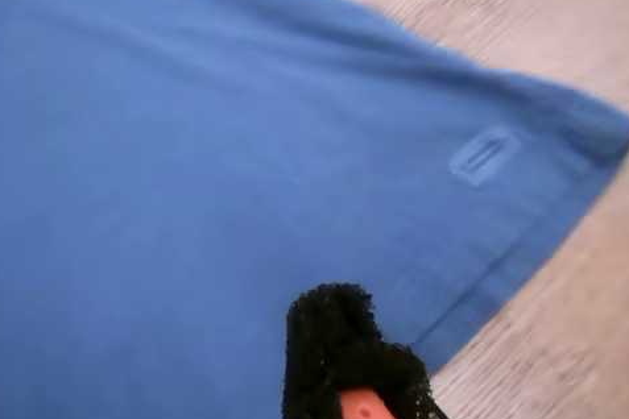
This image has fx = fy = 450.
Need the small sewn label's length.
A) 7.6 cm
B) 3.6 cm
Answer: B) 3.6 cm
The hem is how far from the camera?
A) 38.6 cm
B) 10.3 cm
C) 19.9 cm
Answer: C) 19.9 cm
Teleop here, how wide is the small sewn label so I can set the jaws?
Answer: 1.9 cm
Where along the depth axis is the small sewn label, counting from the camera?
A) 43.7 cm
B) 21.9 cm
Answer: B) 21.9 cm
